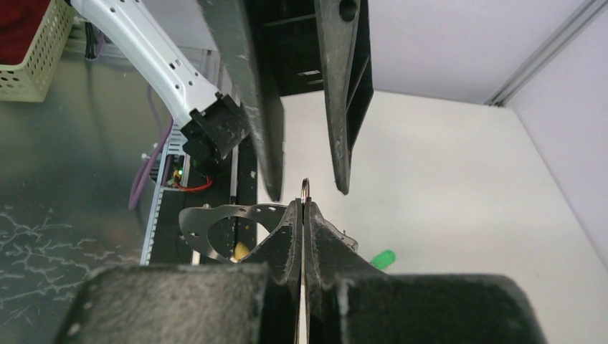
1. What is the depth gap between the gripper fingertips and the green-tagged key at (385, 258), along the approach direction only? I need it in inches.
About 5.2 inches
2. Where's the green-tagged key at (385, 258) relative to the claw, left or right?
Right
